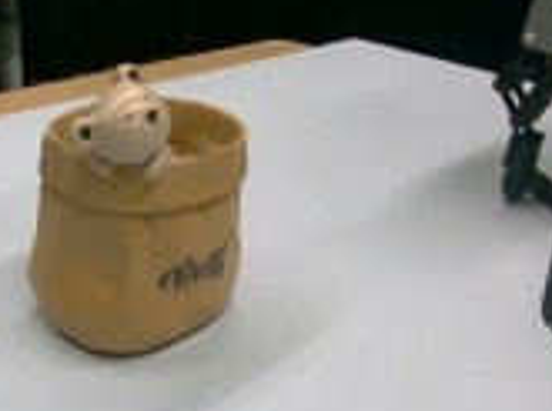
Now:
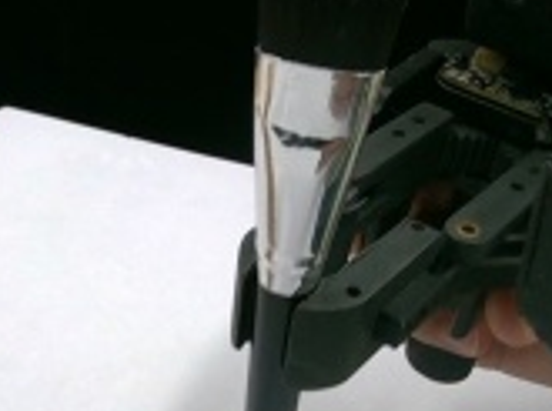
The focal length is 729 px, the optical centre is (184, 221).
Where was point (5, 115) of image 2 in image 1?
[346, 44]
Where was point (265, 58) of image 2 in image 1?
moved
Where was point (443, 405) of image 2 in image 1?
out of view
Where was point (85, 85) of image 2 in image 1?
hidden
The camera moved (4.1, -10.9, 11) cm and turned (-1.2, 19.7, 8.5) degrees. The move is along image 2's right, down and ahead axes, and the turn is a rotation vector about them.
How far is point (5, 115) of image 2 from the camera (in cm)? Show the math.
Match in image 1: (346, 44)
Lens distortion: small
With the camera's turn undone = (346, 44) rotated by (1.2, -19.7, -8.5) degrees = (64, 26)
Shift in y = 26 - 115 = -89 px
Pixels from centre = 26 - 221 = -195 px
Depth = (focal length * move down - pixels from centre * move ahead) / shift = (729 * (-10.9) - (-195) * 11) / (-89) = (-7946.1 - (-2145)) / (-89) = -5801.1 / (-89) = 65.2 cm
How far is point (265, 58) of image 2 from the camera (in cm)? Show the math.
Match in image 1: it moved, so can't triangulate
Depth by eye: about 10.3 cm
